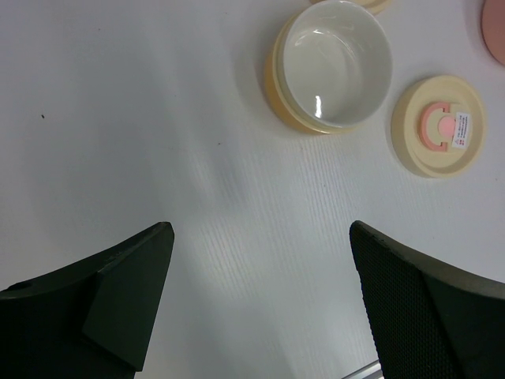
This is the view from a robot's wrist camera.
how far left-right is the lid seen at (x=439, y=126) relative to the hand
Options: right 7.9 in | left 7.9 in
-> right 7.9 in
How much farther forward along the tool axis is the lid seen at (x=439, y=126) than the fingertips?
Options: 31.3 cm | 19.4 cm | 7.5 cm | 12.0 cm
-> 19.4 cm
